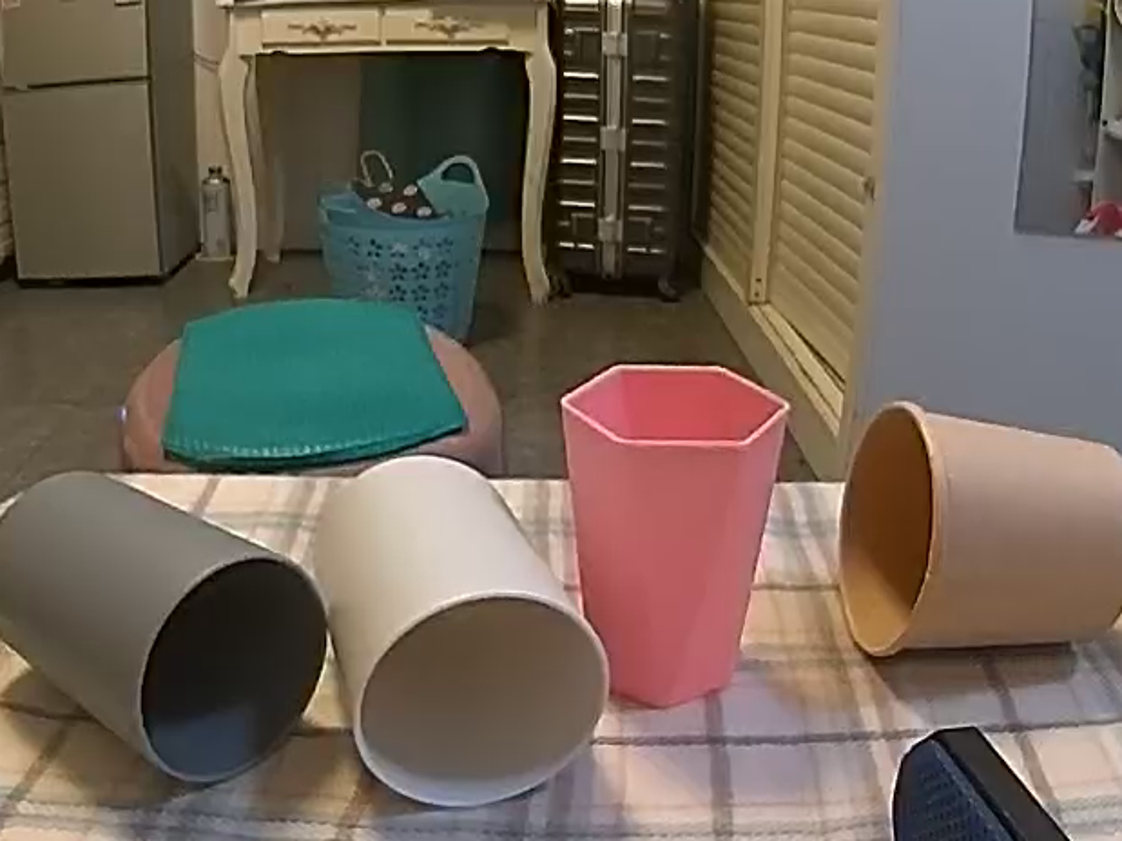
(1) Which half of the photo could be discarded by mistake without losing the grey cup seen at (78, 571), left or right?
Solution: right
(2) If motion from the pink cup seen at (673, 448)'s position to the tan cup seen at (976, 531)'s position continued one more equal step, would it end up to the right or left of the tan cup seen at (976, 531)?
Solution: right
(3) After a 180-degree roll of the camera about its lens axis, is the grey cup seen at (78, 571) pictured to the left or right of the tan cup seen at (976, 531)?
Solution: right
